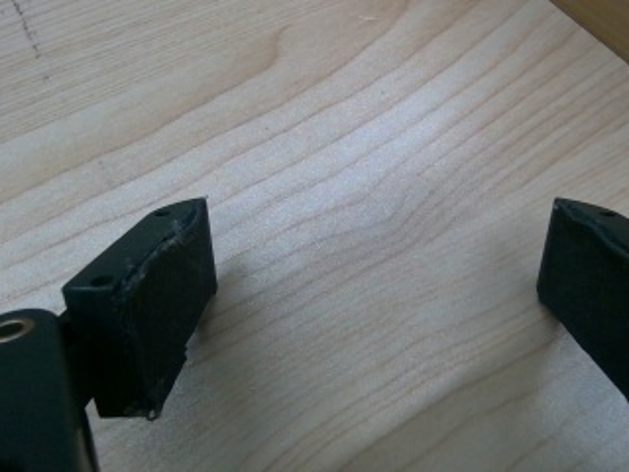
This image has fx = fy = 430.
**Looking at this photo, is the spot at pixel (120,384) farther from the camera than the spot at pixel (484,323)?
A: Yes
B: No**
B

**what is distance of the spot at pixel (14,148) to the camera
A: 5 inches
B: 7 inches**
A

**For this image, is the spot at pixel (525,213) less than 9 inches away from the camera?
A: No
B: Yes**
B

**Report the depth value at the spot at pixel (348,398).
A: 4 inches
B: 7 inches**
A

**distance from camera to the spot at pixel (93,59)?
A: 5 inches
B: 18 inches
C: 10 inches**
A

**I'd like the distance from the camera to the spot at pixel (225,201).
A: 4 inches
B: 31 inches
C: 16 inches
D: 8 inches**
A

